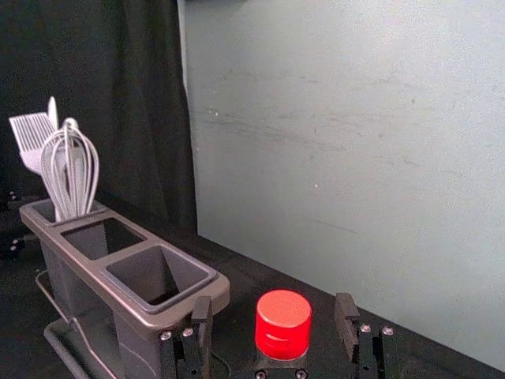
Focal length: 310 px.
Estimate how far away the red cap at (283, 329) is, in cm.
15.5
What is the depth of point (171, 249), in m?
0.231
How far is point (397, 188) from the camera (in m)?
0.625
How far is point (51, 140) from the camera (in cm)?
26.4
